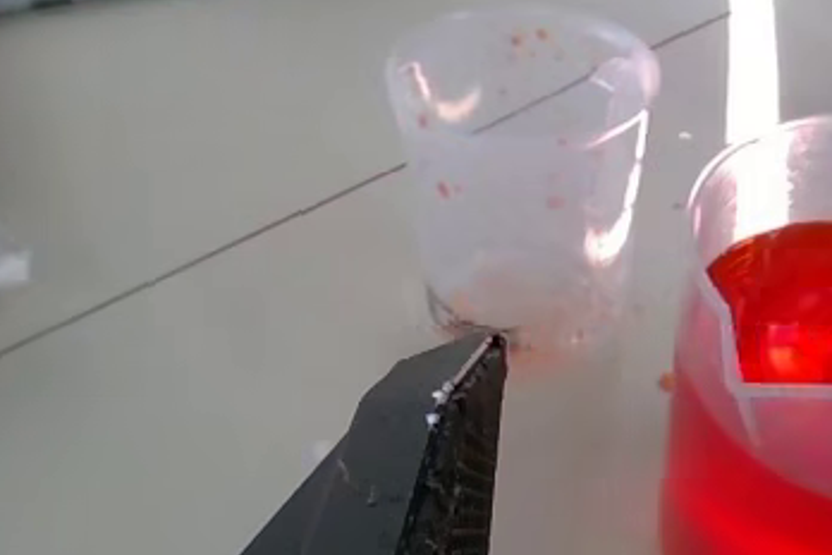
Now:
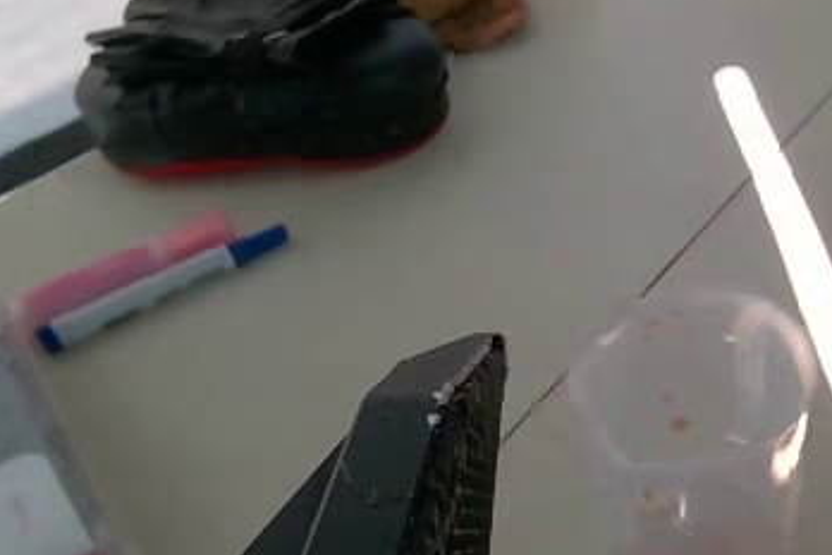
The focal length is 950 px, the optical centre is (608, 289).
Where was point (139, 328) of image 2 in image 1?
[66, 14]
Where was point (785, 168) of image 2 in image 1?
[768, 12]
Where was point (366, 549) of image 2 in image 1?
on the gripper
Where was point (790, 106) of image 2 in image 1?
out of view
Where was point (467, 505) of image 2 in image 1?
on the gripper
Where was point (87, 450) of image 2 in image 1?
out of view
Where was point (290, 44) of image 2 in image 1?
out of view
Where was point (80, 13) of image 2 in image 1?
out of view
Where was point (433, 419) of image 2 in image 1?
on the gripper
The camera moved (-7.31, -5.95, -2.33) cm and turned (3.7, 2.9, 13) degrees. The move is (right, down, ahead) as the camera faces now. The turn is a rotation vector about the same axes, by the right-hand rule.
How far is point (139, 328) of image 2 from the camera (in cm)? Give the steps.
Match in image 1: (66, 14)
Lens distortion: too large to triangulate
Estimated depth ~ 47.2 cm
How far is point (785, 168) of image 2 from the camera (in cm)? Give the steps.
Match in image 1: (768, 12)
Lens distortion: small
Corrected for the turn = (768, 12) rotated by (-3.7, -2.9, -13) degrees = (659, 56)
Parallax in x = 659 - 785 = -126 px
Pixels from centre = 659 - 608 = 51 px
Depth = (focal length * move right - pixels from centre * move ahead) / parallax = (950 * (-7.31) - 51 * (-2.33)) / (-126) = (-6944.5 - (-118.83)) / (-126) = -6825.67 / (-126) = 54.2 cm
